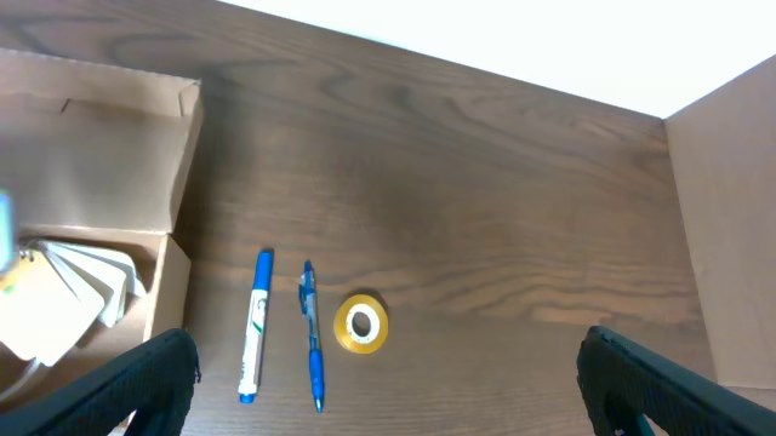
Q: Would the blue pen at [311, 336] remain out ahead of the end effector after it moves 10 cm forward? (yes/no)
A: Yes.
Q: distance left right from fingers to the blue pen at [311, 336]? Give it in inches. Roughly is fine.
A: Left by 3 in.
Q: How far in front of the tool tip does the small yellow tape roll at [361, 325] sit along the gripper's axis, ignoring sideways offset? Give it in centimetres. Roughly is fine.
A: 25 cm.
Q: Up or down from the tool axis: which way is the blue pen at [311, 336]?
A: Down.
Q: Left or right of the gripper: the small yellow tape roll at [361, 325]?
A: Left.
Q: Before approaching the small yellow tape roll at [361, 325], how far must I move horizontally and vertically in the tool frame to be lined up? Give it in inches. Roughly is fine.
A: Left by 1 in, down by 8 in.
